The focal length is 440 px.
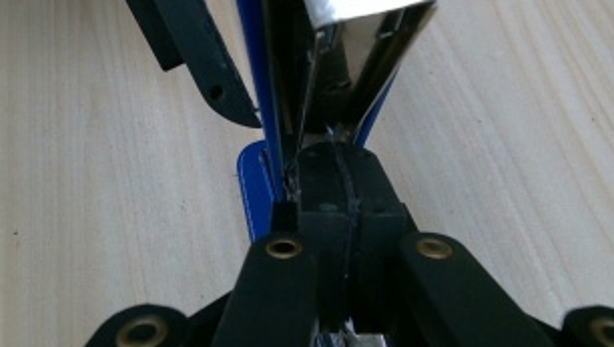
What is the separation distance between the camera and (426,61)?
185mm

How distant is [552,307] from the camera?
15.6cm

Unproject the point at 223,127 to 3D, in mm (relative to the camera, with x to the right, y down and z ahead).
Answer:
(-35, -19, 181)

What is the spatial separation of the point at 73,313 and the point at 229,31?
0.133 meters

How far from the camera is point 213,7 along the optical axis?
19.8 centimetres

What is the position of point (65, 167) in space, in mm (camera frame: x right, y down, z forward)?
(-101, -3, 179)

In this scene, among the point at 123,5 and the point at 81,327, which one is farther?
the point at 123,5

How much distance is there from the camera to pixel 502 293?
6.3 centimetres

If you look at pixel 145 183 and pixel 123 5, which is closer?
pixel 145 183

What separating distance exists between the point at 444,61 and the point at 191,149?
113mm

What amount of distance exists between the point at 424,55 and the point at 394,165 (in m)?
0.052

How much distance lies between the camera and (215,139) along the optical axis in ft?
0.589

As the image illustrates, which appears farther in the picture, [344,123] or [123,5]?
[123,5]

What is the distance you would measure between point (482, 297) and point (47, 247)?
0.167 metres

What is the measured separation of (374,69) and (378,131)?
0.107 metres

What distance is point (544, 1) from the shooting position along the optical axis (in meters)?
0.191

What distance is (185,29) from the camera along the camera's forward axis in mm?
85

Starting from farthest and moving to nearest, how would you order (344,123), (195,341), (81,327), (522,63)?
(522,63), (81,327), (344,123), (195,341)

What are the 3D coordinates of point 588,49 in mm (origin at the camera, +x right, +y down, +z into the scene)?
(119, -53, 183)

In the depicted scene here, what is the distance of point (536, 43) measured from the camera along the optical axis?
0.609 ft

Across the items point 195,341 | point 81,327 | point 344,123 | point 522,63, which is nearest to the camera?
point 195,341

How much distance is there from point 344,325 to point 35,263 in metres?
0.142

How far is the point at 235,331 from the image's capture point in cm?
5.6
